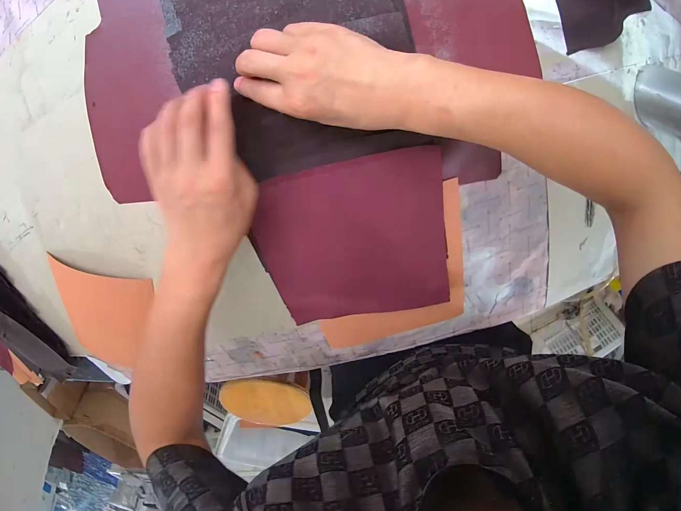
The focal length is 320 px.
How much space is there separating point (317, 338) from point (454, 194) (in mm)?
289

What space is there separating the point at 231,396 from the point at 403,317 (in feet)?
2.00

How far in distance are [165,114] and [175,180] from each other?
0.06m

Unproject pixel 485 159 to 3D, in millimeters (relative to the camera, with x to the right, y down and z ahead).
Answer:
(166, -107, 322)

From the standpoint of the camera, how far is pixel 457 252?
1.312ft

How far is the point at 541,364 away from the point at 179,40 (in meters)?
0.43

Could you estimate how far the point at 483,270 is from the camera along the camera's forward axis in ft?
1.39

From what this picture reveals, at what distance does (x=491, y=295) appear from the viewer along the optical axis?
44.8 centimetres

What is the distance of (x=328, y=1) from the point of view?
21.6cm

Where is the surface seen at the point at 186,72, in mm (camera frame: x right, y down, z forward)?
(-149, -173, 241)

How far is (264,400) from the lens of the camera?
82.1cm

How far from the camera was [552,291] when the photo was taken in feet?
1.53

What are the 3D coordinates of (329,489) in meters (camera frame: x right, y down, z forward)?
(-0.009, 0.184, 0.199)

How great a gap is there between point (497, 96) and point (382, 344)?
1.339 feet

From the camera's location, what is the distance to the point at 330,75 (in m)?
0.20

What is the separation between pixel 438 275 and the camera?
392 millimetres

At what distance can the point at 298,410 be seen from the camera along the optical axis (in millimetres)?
899

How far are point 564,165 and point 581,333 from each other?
2035mm
